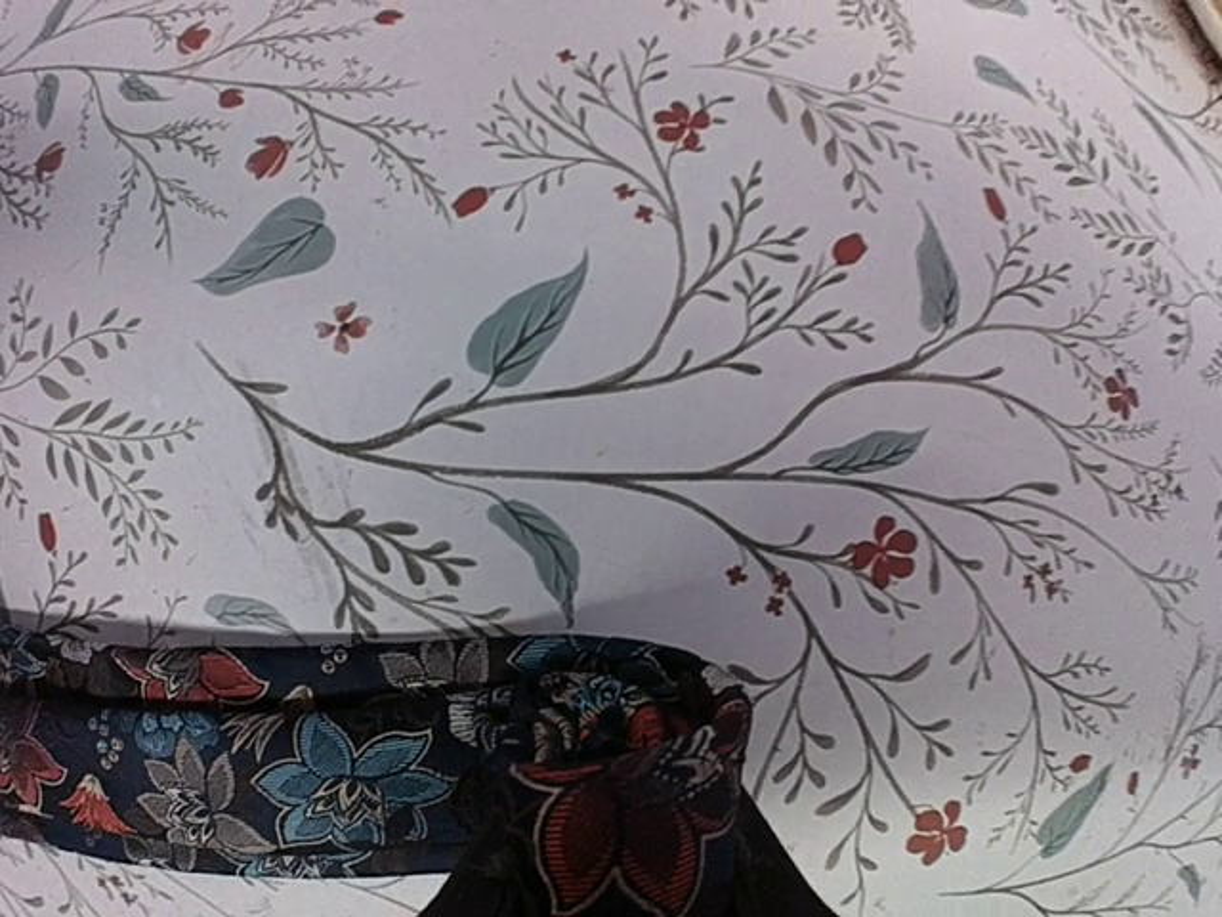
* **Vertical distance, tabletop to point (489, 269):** 0 cm
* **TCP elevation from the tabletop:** 3 cm
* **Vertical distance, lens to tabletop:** 13 cm
